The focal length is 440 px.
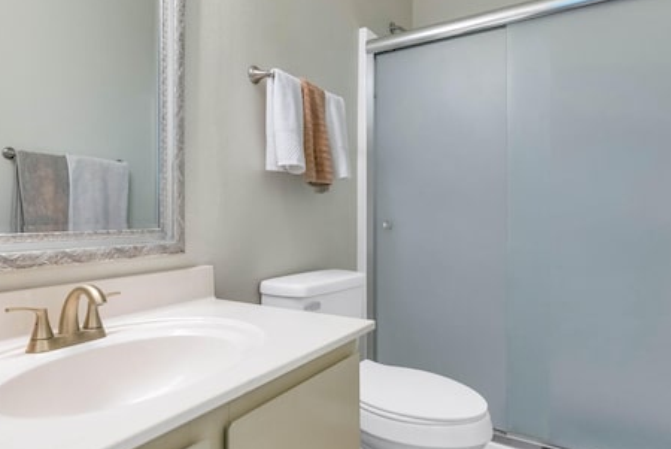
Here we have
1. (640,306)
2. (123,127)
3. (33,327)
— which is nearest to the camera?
(33,327)

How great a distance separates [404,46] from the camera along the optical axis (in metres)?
2.07

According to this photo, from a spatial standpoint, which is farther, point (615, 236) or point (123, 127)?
point (615, 236)

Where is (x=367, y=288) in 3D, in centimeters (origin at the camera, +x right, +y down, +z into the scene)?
(15, 31, 212)

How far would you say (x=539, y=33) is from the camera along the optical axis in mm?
1815

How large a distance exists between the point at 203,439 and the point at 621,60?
1.87 meters

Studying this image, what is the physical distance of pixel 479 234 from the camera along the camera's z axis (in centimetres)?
193

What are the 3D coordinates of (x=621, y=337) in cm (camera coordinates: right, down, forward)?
(103, 41, 169)

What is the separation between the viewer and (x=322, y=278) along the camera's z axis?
154 centimetres

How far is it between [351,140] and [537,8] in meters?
0.89

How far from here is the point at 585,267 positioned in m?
1.74

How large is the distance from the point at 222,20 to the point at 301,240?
0.80 m

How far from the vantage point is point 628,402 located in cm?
167

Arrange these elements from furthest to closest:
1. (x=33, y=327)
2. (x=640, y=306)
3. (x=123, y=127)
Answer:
(x=640, y=306) → (x=123, y=127) → (x=33, y=327)

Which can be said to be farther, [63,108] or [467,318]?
[467,318]

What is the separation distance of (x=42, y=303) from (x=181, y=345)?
0.29 metres

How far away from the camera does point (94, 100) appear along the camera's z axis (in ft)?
3.25

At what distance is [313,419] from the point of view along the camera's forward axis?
789 mm

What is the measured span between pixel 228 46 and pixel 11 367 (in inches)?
40.4

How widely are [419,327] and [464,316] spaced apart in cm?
21

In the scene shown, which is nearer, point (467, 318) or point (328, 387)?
point (328, 387)

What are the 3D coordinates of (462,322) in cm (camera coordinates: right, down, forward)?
(55, 43, 196)

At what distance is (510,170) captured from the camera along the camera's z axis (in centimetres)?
187
